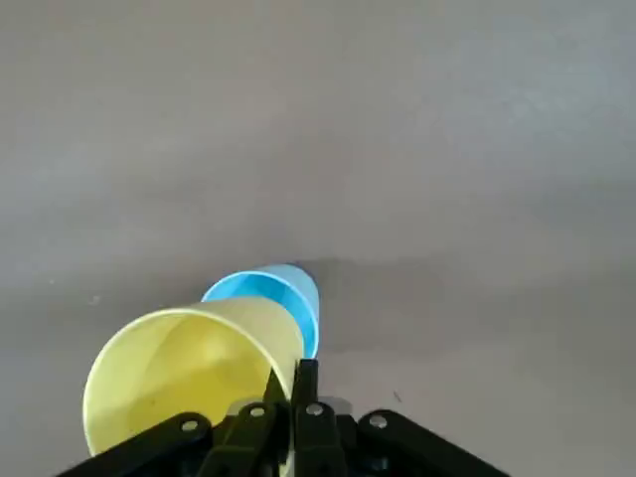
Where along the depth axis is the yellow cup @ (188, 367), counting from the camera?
It's 18.7 centimetres away.

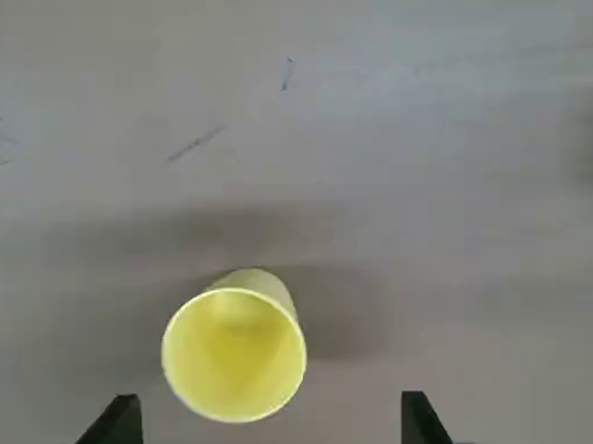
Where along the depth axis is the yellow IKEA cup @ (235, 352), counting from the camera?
It's 28.8 centimetres away.

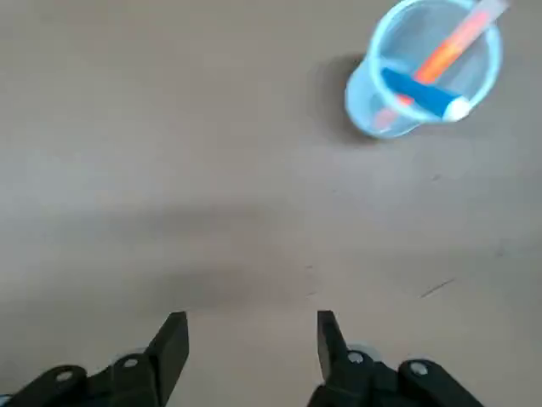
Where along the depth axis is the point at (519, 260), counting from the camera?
It's 33.0 centimetres away.

